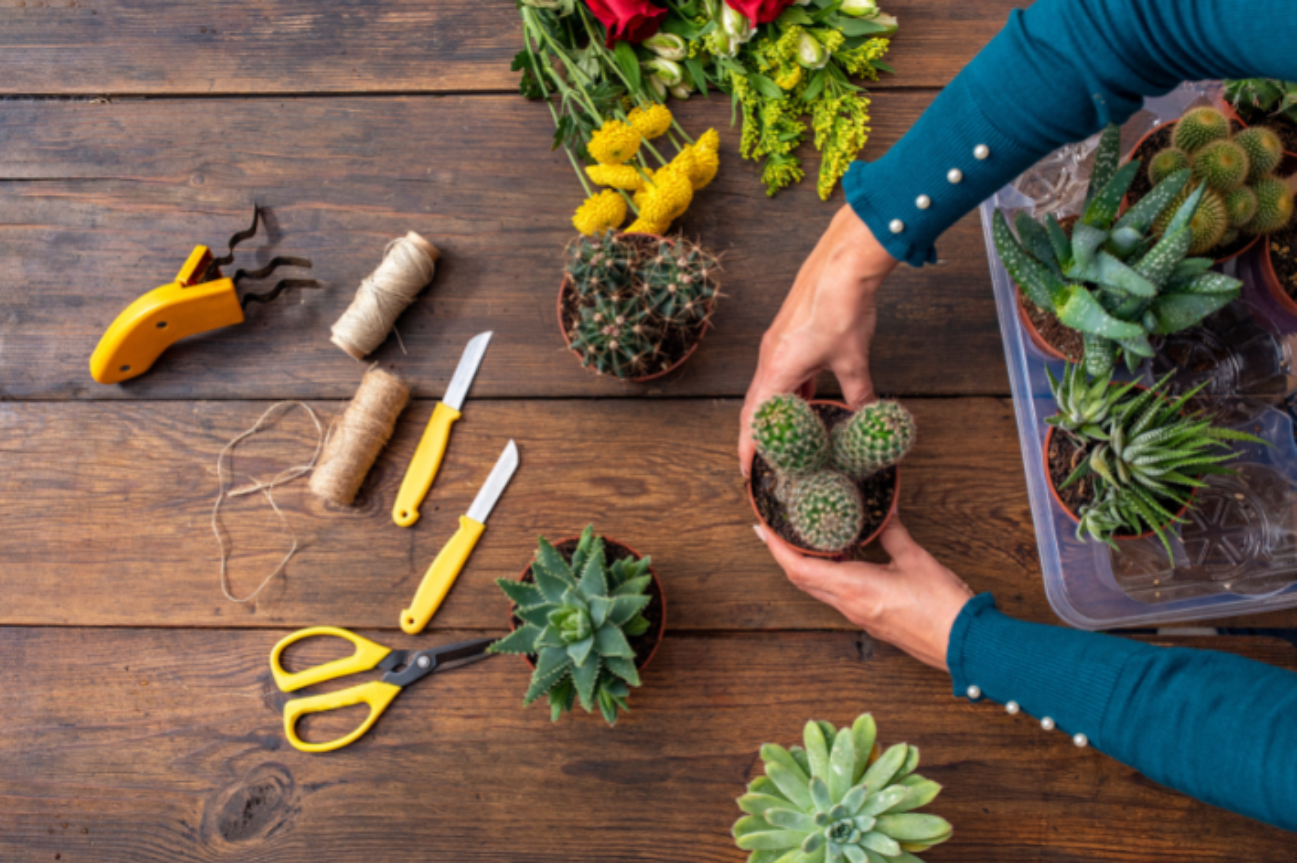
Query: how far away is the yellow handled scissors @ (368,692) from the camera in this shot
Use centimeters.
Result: Approximately 64.0 cm
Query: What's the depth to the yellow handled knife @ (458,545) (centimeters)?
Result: Approximately 64.9 cm
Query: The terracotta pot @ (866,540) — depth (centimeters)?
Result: Approximately 58.9 cm
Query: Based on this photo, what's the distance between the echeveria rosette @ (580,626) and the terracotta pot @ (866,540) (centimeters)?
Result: Approximately 20.6 cm
